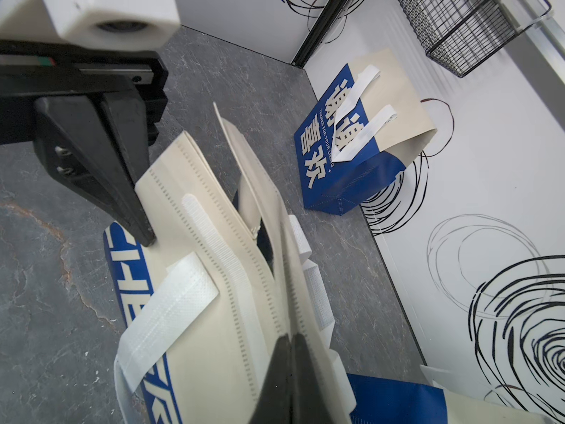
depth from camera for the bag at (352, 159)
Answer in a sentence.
Relative to the camera, the bag at (352, 159) sits at a depth of 40.6 centimeters.
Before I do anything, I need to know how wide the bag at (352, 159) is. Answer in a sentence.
To fit around the bag at (352, 159), the fingers should spread 25.2 centimeters.
